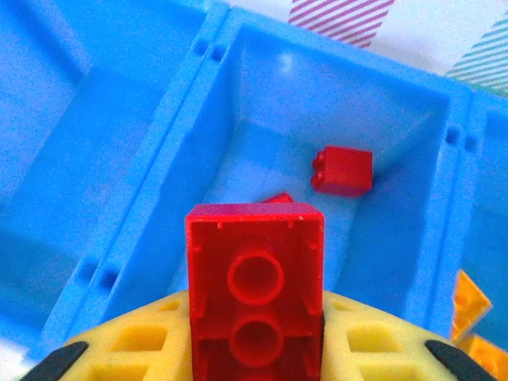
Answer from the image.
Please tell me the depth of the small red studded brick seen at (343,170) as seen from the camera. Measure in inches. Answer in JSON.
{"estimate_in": 9.7}
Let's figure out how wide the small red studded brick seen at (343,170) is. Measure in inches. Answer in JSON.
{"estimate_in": 1.9}
